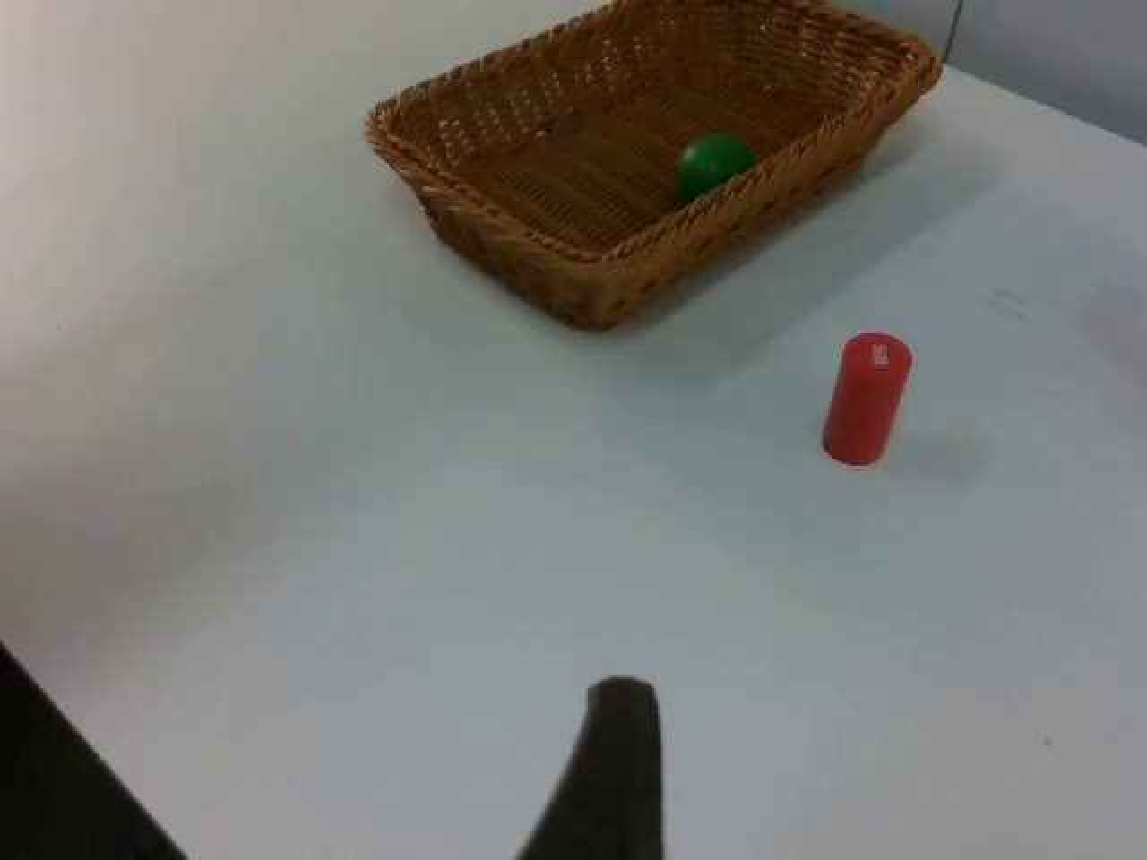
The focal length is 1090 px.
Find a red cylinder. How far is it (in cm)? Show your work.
Location: (879, 359)
Endpoints: (833, 390), (897, 406)
Span in pixels = √((897 - 833)² + (406 - 390)²) = 66 px
Physical span ≈ 2.9 cm
Distance from the camera = focal length · physical span / span in pixels = 1090 · 2.9 / 66 = 47.9 cm
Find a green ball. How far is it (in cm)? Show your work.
Location: (710, 160)
Endpoints: (677, 179), (743, 142)
Span in pixels = √((743 - 677)² + (179 - 142)²) = 76 px
Physical span ≈ 4.0 cm
Distance from the camera = focal length · physical span / span in pixels = 1090 · 4.0 / 76 = 57.4 cm
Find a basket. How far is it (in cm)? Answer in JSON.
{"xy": [534, 153], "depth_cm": 65.7}
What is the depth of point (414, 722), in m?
0.423
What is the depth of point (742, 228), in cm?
59.2
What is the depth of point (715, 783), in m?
0.409
